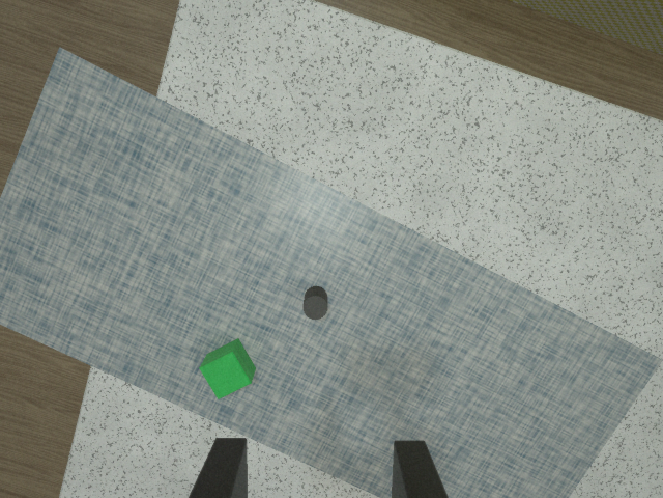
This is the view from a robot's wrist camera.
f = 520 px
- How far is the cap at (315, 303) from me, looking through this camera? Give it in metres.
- approximately 0.438 metres
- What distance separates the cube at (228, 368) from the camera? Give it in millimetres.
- approximately 447 millimetres
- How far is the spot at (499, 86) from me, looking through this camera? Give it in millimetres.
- approximately 435 millimetres
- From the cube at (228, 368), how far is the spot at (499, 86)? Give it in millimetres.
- approximately 329 millimetres
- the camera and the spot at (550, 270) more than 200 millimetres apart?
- yes
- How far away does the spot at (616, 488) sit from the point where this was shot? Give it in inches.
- approximately 20.2 inches
